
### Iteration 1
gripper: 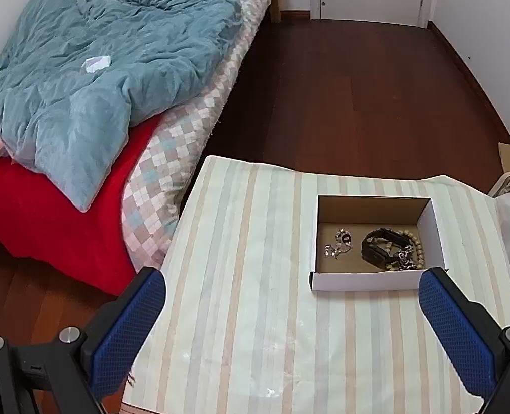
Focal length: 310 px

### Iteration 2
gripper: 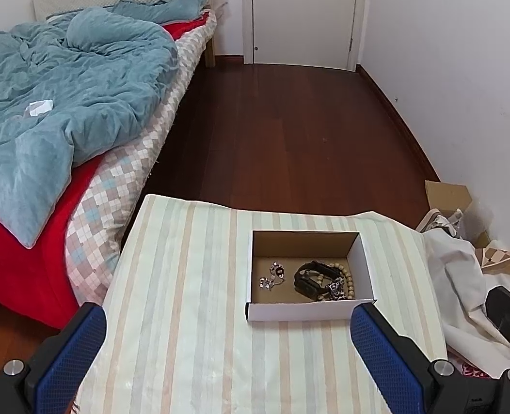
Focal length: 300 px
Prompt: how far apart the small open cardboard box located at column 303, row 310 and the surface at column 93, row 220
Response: 418 millimetres

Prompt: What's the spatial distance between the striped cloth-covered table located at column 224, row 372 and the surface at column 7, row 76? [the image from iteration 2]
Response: 1562 millimetres

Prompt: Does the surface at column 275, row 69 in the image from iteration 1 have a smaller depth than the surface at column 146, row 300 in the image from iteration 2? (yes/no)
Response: No

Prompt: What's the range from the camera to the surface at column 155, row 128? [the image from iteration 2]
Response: 796 millimetres

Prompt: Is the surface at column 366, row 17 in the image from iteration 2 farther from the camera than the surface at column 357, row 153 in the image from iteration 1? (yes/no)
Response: Yes

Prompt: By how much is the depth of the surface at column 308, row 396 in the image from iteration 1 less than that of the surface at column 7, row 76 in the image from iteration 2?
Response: 619 millimetres

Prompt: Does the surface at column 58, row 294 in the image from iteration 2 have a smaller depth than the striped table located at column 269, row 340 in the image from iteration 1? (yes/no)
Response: No

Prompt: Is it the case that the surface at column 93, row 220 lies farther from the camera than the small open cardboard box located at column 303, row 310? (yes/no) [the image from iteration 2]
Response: Yes

